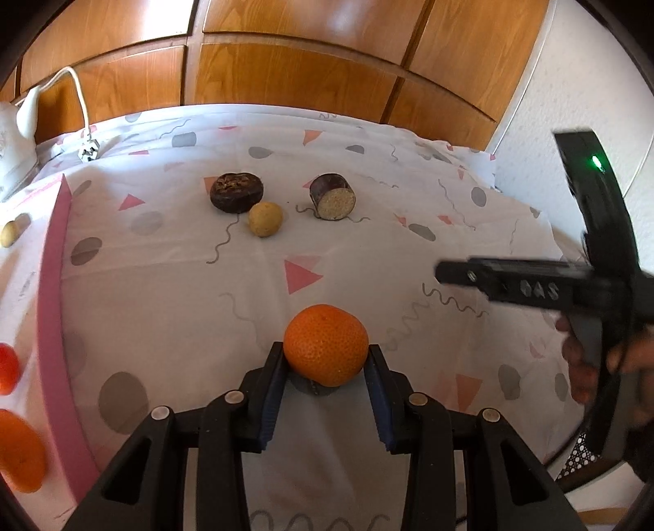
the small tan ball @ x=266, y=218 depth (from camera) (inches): 6.7
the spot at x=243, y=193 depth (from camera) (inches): 7.0
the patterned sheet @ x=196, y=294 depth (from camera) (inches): 5.2
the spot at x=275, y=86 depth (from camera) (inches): 12.6
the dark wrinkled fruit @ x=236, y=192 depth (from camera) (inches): 7.0
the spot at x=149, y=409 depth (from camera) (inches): 3.3
